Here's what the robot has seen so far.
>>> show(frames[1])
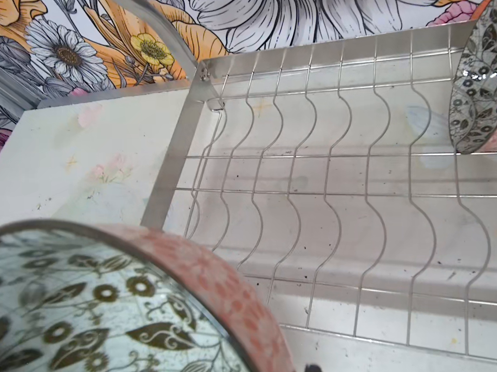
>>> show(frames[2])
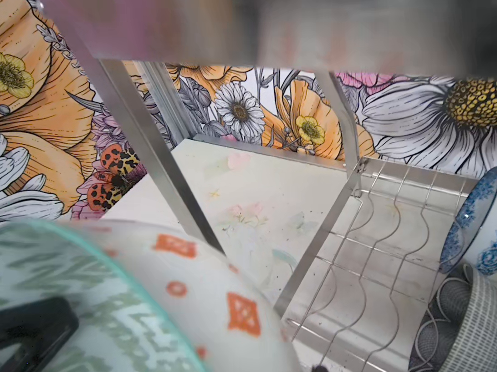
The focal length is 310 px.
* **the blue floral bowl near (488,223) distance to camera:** 24 centimeters
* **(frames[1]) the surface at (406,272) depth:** 26 centimeters
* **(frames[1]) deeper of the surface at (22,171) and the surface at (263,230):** the surface at (22,171)
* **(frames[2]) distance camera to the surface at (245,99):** 64 centimeters
